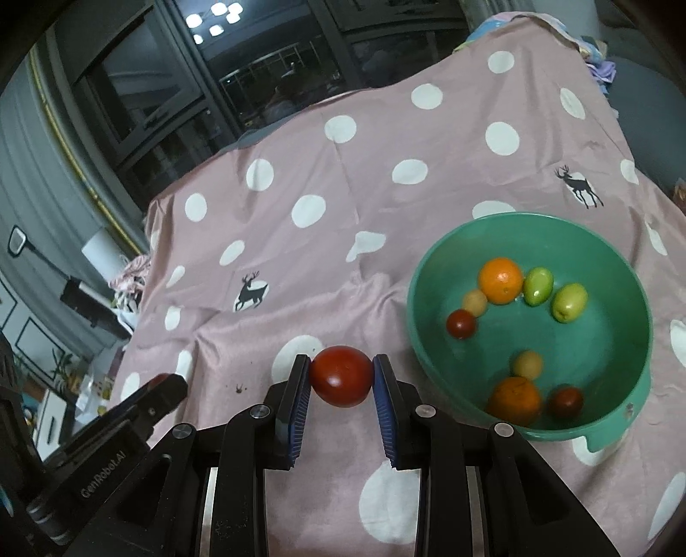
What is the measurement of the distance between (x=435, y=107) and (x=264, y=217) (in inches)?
16.72

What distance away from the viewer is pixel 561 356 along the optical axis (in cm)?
17.2

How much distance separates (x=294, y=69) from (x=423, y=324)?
1235 millimetres

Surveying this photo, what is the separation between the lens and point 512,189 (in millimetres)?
343

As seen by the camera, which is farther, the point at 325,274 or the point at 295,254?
the point at 295,254

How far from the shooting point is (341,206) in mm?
444

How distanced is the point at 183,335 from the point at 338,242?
0.309 meters

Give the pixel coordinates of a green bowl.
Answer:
(600, 343)

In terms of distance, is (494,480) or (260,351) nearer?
(494,480)

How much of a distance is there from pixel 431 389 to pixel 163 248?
2.248 ft

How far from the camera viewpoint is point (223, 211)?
1.801 ft

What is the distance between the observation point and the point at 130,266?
0.623m

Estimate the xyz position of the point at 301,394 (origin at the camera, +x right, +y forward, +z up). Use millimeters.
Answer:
(-15, 91, -37)

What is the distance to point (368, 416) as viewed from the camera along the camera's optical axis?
0.684 ft

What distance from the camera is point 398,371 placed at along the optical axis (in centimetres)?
20.5

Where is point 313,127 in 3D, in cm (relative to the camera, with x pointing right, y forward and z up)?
(-6.0, 47.4, 35.1)

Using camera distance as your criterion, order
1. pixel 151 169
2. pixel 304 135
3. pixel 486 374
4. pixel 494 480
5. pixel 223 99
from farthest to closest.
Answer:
1. pixel 151 169
2. pixel 223 99
3. pixel 304 135
4. pixel 486 374
5. pixel 494 480

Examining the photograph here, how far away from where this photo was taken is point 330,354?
11.3cm

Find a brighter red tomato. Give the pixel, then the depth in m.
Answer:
(340,379), 0.106 m
